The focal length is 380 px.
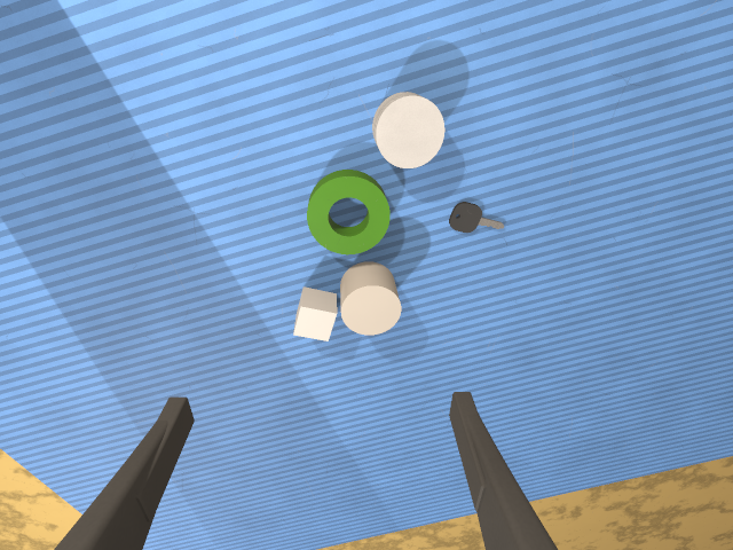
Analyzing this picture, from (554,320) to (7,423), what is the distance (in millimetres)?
581

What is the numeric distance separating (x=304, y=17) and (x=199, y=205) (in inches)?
6.07

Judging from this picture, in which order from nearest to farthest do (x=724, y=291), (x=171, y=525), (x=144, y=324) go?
(x=144, y=324)
(x=724, y=291)
(x=171, y=525)

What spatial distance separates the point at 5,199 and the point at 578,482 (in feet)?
2.35

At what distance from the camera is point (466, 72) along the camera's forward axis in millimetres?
270

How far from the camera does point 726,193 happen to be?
0.33 meters

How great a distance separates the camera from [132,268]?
32.6 cm

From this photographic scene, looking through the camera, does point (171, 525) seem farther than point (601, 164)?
Yes

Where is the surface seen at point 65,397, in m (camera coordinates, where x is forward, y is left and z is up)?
(0.392, 0.308, -0.125)

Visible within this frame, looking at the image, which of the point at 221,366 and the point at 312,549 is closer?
the point at 221,366

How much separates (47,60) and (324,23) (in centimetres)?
18.1

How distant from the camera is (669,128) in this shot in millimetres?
300

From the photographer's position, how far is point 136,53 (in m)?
0.25

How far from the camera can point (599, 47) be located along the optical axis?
268 millimetres

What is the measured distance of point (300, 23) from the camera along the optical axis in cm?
24.8

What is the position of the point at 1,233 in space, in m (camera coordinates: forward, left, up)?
(0.303, 0.288, 0.033)

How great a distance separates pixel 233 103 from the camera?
0.27 metres
